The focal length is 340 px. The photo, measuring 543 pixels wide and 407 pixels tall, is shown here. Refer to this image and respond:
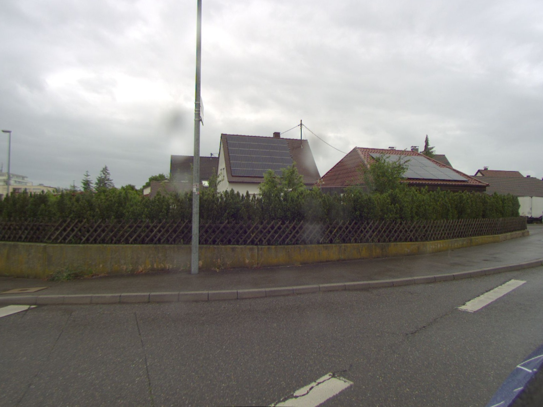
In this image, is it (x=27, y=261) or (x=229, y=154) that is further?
(x=229, y=154)

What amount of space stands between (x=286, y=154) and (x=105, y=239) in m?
26.9

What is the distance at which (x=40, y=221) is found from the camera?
314 inches

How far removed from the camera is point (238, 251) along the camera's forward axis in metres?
7.86

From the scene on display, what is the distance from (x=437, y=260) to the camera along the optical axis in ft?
31.6

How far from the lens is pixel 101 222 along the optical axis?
7.86 meters

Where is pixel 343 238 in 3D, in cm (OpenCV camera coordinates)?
(194, 91, 921)

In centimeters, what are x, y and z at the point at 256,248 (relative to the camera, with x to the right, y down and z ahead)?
(-35, 100, 786)

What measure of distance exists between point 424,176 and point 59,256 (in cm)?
1792

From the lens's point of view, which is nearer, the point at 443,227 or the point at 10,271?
the point at 10,271

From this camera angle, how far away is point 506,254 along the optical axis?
30.8 ft

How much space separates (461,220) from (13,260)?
13.2 metres

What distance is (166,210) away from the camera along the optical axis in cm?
800

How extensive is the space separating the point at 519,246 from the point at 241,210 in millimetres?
8968

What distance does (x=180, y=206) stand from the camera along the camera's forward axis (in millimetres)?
8329

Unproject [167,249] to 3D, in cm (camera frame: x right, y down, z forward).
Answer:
(-244, 104, 778)

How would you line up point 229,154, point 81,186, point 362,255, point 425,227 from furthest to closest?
point 81,186 > point 229,154 > point 425,227 > point 362,255

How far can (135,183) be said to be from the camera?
39489 millimetres

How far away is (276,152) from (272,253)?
1035 inches

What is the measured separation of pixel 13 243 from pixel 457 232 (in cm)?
1238

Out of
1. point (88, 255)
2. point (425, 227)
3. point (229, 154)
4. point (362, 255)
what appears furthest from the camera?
point (229, 154)

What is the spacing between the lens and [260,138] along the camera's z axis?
112 feet

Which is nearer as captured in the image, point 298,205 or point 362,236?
point 298,205
